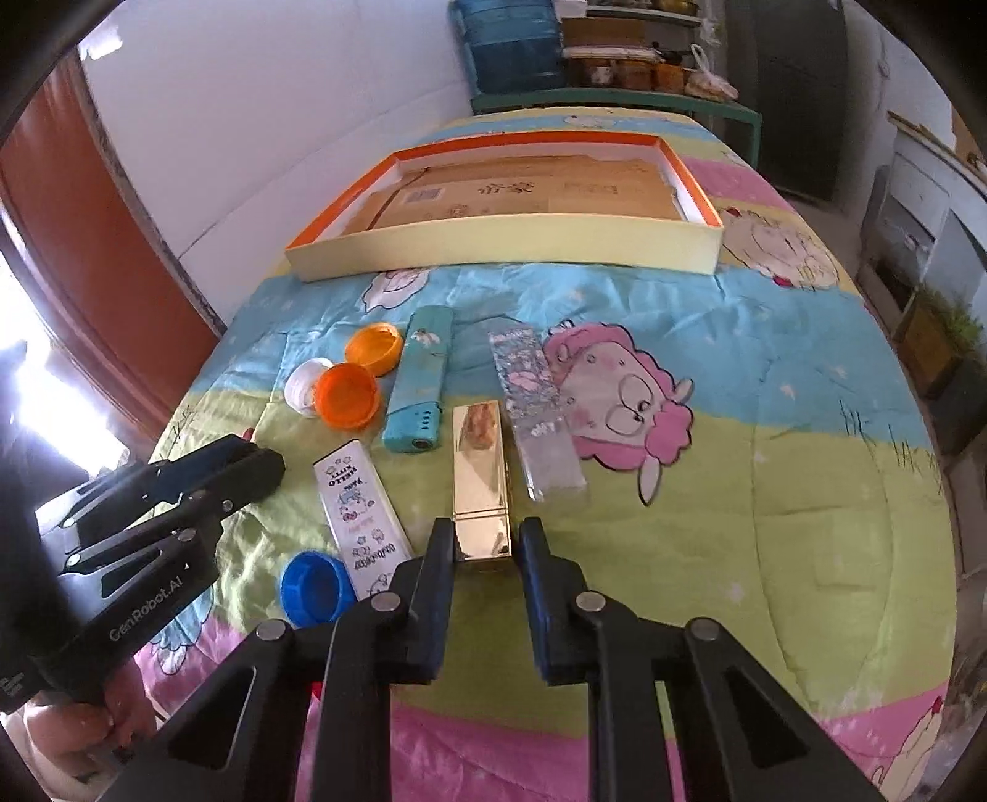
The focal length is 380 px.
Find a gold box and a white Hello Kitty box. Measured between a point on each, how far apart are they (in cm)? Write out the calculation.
Gold box: at (479, 469), depth: about 13.0 cm
White Hello Kitty box: at (361, 509), depth: about 13.5 cm
Difference across the image: about 4.7 cm
Depth difference = 13.5 - 13.0 = 0.5 cm
Distance = sqrt(difference across the image^2 + depth difference^2) = sqrt(4.7^2 + 0.5^2) = 4.7 cm
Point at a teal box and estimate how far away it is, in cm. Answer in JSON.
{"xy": [420, 383], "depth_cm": 16.4}
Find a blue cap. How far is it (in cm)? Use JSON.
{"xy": [315, 587], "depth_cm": 12.7}
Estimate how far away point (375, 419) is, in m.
0.170
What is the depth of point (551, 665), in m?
0.063
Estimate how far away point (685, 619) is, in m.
0.102
